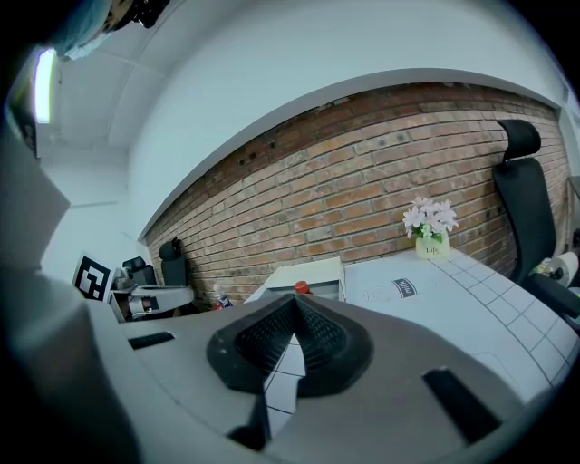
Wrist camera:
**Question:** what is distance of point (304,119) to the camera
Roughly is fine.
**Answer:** ~52 cm

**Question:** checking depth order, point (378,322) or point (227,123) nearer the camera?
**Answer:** point (378,322)

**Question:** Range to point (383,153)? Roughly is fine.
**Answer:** ~44 cm

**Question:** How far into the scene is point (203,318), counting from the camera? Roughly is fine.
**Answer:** ~6 cm

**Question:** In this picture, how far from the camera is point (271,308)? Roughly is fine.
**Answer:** ~8 cm

